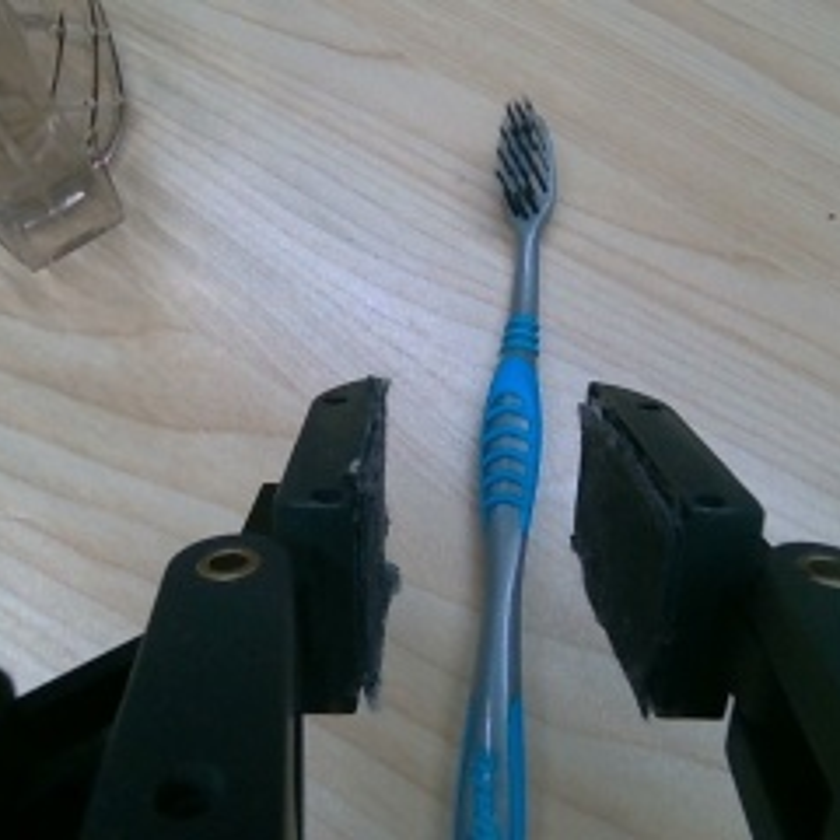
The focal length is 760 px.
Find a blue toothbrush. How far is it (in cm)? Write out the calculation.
Location: (509, 435)
Endpoints: (482, 470), (538, 472)
Size in the image = √((538 − 482)² + (472 − 470)²) = 56 px
Real size ≈ 1.2 cm
Distance = focal length × real size / size in the image = 760 × 1.2 / 56 = 16.3 cm
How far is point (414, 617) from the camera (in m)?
0.16
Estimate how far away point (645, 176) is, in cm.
19.7
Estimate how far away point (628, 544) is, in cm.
8.3
